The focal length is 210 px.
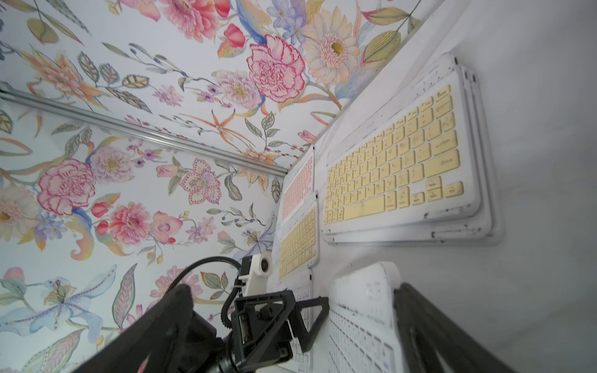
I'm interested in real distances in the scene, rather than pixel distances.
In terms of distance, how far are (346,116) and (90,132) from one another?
85.8cm

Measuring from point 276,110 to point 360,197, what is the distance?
349 mm

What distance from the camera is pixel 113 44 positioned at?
446mm

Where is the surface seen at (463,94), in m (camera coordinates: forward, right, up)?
(0.183, 0.151, 0.070)

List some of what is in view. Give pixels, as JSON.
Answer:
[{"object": "keypad", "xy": [362, 323]}]

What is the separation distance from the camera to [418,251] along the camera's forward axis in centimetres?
20.4

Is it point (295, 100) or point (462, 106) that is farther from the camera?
point (295, 100)

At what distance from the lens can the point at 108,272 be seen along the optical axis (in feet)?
2.101

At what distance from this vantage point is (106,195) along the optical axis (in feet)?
2.258

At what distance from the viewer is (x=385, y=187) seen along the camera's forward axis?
0.242m

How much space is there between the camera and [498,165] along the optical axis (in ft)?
0.513

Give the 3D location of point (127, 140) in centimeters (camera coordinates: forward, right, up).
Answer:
(74.9, -59.2, 12.9)

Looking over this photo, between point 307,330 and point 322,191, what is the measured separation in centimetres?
23.7

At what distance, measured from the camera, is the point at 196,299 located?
2.295ft

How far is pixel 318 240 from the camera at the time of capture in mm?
408

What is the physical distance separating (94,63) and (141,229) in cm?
46.2

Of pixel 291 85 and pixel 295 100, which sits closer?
pixel 291 85

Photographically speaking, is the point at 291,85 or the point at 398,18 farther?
the point at 291,85
